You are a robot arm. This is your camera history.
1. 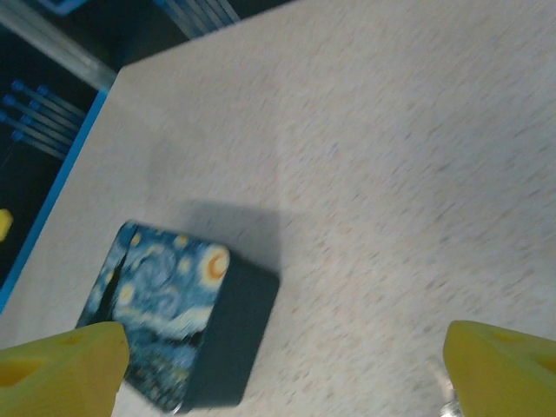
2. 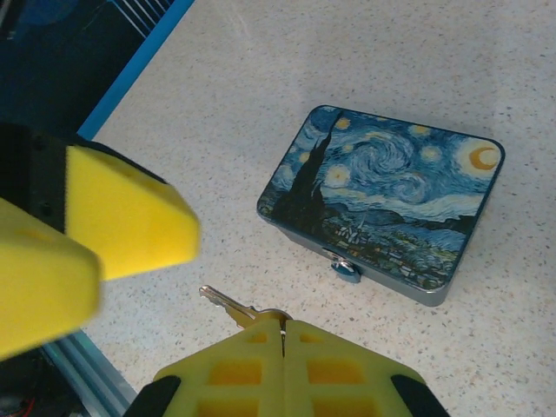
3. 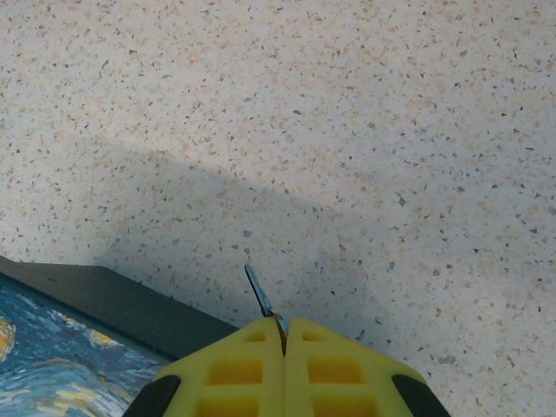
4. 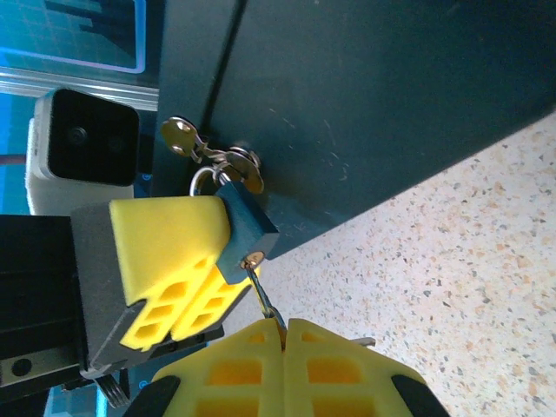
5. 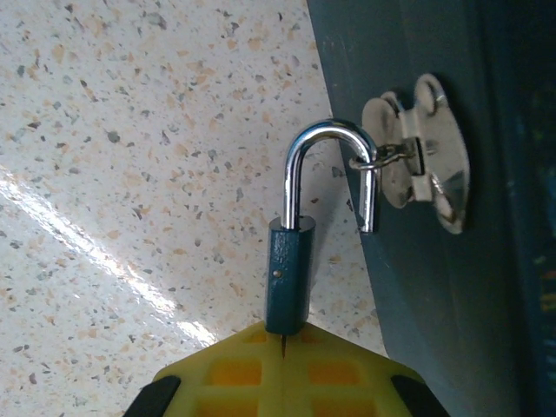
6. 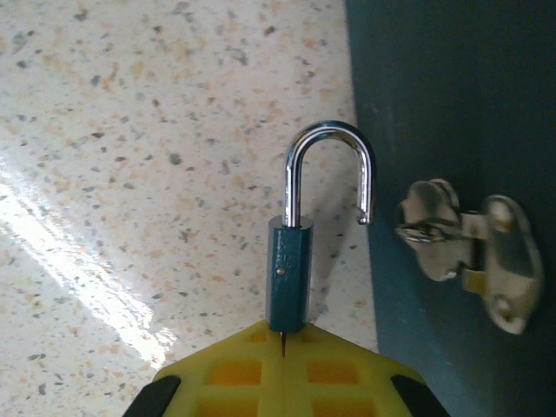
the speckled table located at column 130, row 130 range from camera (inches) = 4.0
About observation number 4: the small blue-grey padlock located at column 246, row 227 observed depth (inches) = 4.0
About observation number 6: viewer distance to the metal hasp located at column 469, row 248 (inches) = 2.5
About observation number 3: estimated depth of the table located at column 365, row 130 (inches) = 6.9
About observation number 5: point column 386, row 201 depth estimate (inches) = 3.6
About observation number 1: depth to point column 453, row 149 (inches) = 11.0
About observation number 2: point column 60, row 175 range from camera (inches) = 5.1
